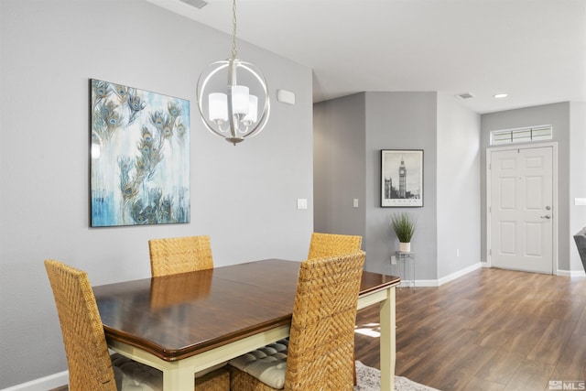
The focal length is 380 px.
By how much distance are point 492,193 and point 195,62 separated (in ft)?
17.7

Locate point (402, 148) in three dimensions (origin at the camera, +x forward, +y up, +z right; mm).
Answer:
(5148, 636, 1491)

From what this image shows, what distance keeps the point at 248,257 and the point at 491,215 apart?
4747 millimetres

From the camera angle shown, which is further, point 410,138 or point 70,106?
point 410,138

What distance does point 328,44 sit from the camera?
357 cm

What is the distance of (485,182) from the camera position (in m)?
6.43

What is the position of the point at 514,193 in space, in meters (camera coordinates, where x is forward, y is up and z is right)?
(6.14, 0.03, 3.59)

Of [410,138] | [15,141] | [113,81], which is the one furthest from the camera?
[410,138]

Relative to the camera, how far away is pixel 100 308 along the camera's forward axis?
1.54 m

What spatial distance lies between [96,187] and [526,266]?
626 cm

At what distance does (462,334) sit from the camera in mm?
3262

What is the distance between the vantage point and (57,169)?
7.70 ft

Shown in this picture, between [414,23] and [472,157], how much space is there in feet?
12.1

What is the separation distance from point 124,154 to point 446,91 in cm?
426

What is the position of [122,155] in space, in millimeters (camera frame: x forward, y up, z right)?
(2623, 280, -1185)

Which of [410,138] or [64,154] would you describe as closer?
[64,154]

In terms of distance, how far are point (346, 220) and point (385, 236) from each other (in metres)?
0.58

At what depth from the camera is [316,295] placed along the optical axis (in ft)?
4.76

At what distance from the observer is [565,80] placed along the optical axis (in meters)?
4.61

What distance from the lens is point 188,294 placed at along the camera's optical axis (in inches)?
69.1

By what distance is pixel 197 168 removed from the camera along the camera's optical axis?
10.2ft

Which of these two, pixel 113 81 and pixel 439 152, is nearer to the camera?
pixel 113 81

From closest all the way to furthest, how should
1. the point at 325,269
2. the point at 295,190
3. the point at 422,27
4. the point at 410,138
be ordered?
the point at 325,269 → the point at 422,27 → the point at 295,190 → the point at 410,138
